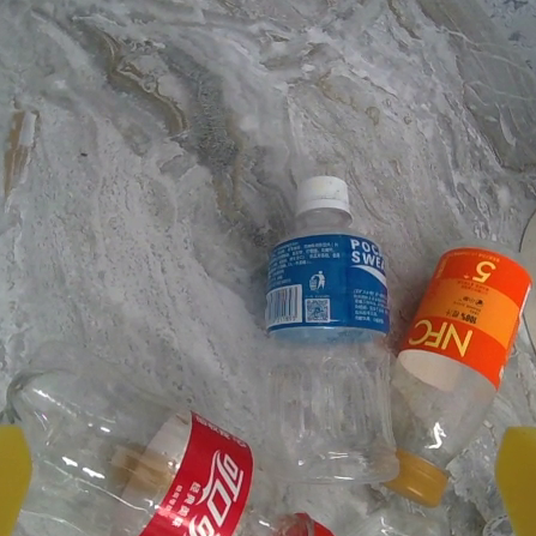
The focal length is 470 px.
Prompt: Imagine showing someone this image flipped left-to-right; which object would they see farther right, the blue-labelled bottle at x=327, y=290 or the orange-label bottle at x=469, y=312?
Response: the blue-labelled bottle

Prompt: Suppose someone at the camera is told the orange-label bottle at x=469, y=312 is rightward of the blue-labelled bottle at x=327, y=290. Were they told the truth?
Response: yes

